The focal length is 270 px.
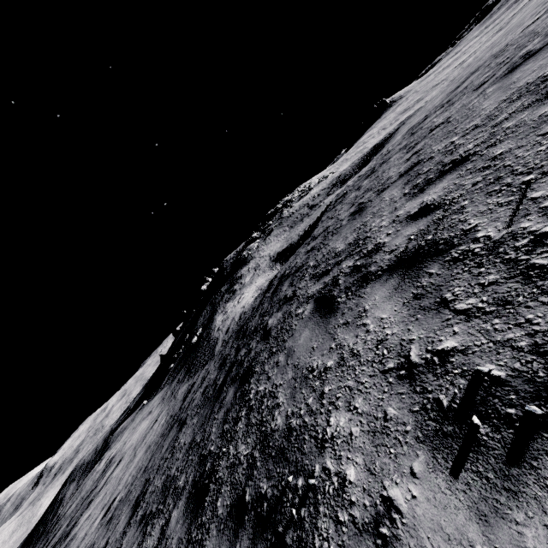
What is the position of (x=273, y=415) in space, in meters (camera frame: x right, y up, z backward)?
(-0.01, -1.68, -3.25)

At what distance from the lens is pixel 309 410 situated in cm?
263

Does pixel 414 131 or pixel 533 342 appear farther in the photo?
pixel 414 131

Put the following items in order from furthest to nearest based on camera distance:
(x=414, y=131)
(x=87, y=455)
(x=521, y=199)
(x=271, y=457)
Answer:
(x=87, y=455) → (x=414, y=131) → (x=271, y=457) → (x=521, y=199)

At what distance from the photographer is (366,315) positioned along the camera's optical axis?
9.91 ft

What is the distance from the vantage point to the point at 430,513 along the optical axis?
1258 millimetres

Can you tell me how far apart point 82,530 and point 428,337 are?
44.7ft

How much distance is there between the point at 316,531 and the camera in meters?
1.67

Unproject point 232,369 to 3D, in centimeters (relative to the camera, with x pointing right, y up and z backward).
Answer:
(-110, -254, -729)

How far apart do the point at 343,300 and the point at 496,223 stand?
1950 mm

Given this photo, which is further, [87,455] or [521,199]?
[87,455]

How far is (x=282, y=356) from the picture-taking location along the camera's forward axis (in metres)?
4.36

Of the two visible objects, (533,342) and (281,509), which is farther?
(281,509)

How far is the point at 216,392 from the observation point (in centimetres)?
716

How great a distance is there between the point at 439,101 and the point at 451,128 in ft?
24.2

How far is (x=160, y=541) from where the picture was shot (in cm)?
376

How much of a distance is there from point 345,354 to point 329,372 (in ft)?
0.80

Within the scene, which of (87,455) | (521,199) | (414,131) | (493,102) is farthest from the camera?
(87,455)

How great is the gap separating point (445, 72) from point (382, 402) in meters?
54.8

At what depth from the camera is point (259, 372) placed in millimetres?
4887

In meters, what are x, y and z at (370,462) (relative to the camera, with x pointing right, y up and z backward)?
(0.59, -1.16, -1.68)

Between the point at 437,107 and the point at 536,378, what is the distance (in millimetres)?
12282

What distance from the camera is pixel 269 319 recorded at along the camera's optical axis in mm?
7355
